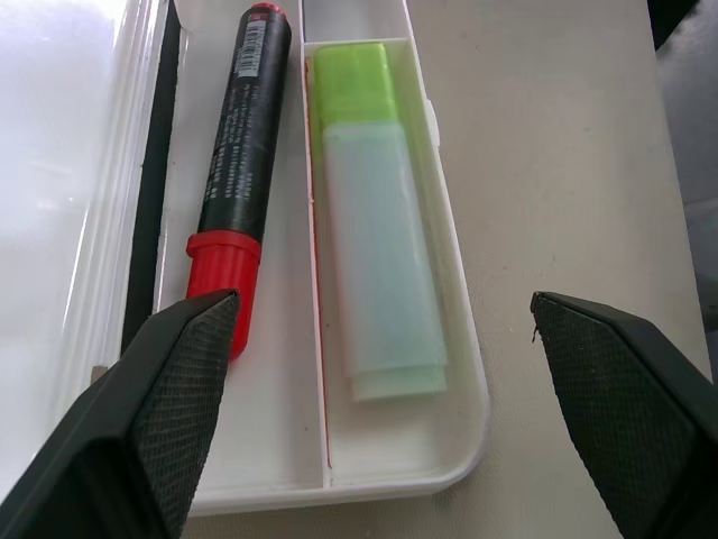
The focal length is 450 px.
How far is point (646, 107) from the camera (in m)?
0.159
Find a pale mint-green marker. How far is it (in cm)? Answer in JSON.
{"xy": [393, 336], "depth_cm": 11.3}
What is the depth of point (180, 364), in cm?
6.8
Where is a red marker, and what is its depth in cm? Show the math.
Location: (226, 246)
Endpoints: (208, 175), (269, 184)
Size in pixels = sqrt((269 - 208)**2 + (184 - 175)**2) = 62 px
True size ~ 1.7 cm
Distance = focal length * true size / size in pixels = 450 * 1.7 / 62 = 12.3 cm
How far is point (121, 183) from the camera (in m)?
0.129
